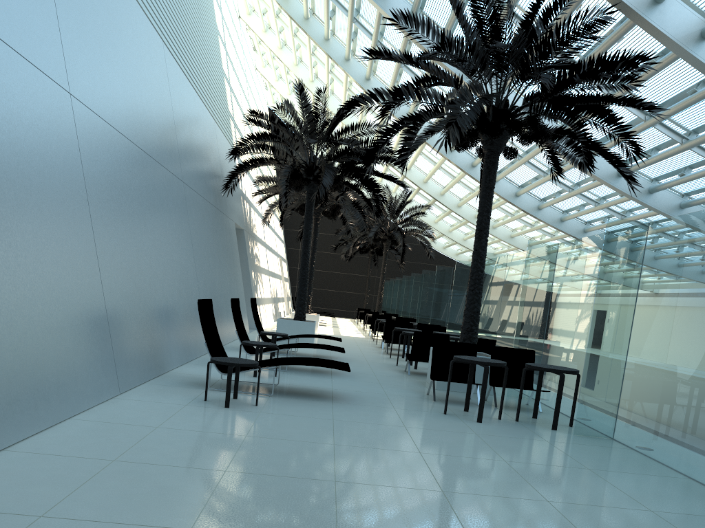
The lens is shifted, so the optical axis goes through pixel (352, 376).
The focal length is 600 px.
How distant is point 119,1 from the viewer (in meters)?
8.60

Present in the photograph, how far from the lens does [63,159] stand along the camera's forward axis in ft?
19.9

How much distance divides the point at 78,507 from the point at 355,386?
20.6 ft

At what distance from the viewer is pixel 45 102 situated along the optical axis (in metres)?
5.79

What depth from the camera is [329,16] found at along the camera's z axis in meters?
19.1

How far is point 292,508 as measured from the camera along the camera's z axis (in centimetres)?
386

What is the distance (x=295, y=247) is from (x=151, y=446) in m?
36.3

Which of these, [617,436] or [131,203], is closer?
[617,436]

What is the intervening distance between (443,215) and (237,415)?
26799 mm

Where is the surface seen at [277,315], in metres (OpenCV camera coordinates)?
(-3.51, -2.80, 28.19)

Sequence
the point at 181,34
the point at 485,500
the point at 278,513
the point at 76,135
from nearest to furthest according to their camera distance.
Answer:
the point at 278,513
the point at 485,500
the point at 76,135
the point at 181,34

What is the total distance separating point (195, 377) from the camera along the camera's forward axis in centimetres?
866

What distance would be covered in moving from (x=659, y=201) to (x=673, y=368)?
11.6 meters

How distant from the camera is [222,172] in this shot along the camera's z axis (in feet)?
53.8

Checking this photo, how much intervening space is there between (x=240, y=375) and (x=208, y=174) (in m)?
6.97

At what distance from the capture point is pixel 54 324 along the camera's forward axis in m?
5.42

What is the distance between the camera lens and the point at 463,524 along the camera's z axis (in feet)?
12.8

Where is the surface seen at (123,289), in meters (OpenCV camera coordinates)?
(-2.81, -1.06, 7.38)

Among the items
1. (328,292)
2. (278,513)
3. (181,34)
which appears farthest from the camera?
(328,292)

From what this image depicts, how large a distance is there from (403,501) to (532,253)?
6918mm

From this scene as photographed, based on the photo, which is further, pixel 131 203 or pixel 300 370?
pixel 300 370

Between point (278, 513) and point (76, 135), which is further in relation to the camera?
point (76, 135)

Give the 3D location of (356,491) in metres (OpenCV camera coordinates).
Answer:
(0.03, 0.84, 4.33)
